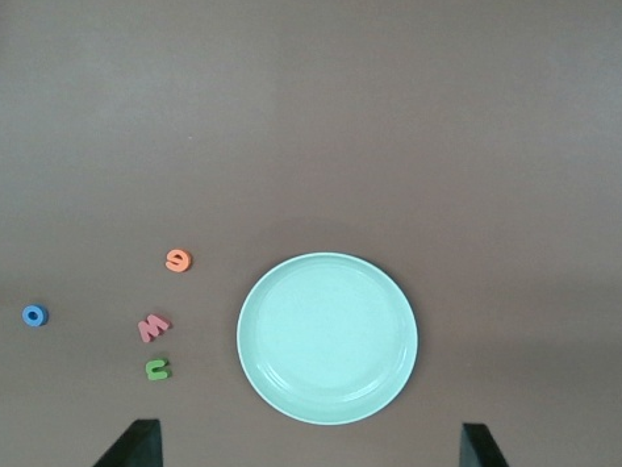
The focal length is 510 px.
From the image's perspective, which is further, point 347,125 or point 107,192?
point 107,192

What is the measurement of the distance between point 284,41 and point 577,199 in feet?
1.156

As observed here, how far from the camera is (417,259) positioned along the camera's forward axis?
1.815 ft

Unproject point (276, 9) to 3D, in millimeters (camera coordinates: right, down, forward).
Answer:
(-34, -231, 535)

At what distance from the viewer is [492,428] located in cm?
57.0

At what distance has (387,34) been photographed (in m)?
0.525

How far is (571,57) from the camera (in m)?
0.506

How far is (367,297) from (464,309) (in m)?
0.110

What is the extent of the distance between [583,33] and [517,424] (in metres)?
0.432

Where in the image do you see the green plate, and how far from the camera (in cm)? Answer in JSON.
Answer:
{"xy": [328, 340], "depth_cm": 57.4}

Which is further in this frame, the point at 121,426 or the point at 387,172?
the point at 121,426

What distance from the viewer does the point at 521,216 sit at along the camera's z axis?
0.534m

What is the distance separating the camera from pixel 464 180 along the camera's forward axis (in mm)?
536

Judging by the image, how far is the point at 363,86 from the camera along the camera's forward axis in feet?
1.755

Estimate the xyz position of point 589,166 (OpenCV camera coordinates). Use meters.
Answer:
(0.295, -0.071, 0.518)

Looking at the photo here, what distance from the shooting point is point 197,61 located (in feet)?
1.811

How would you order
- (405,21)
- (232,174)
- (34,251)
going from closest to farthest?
(405,21), (232,174), (34,251)

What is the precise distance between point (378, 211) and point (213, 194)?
0.181m
